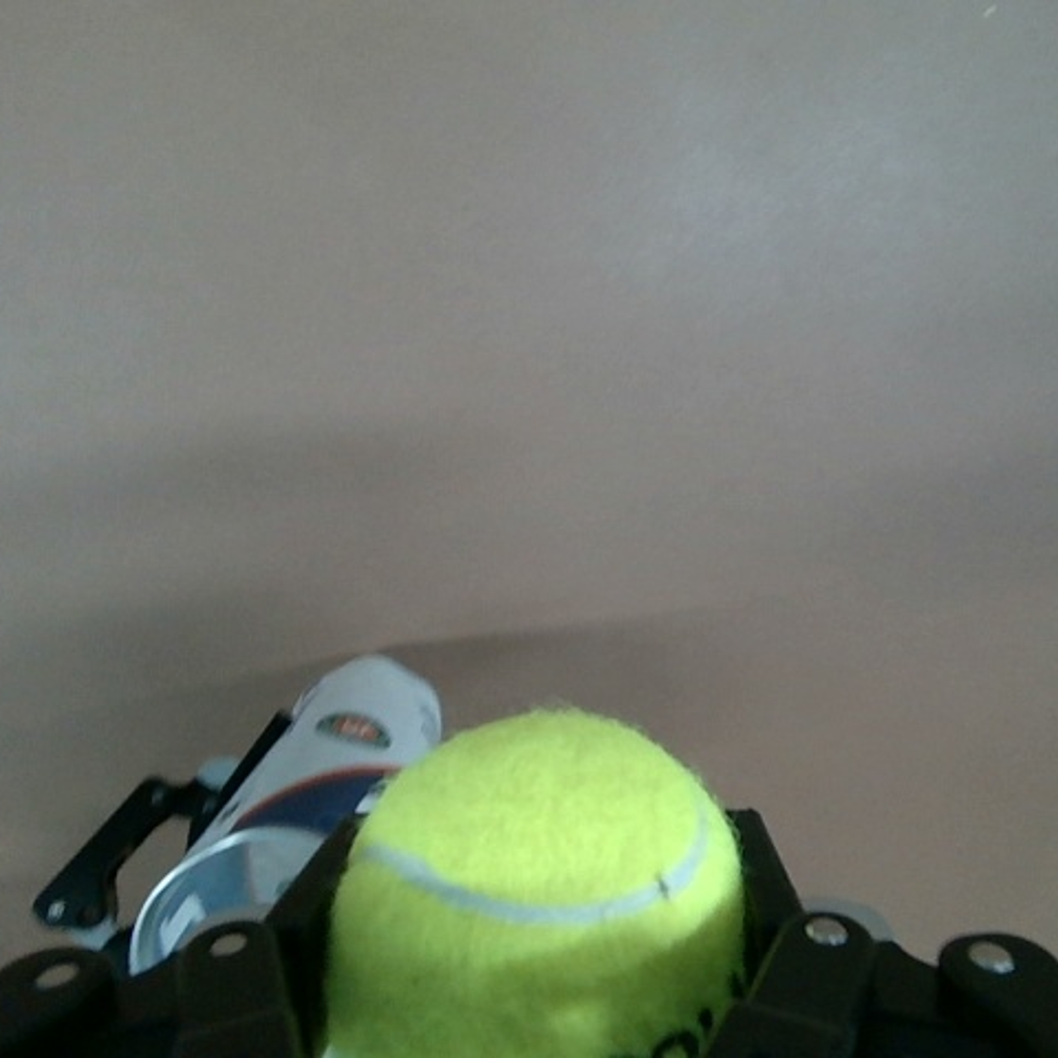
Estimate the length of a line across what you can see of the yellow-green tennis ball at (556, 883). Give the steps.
True size ~ 5.7 cm
Opposite edges: (340, 883), (741, 883)
Size in pixels = 741 - 340 = 401 px
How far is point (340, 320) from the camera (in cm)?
40.4
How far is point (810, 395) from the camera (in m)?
0.439
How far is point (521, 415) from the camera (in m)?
0.424
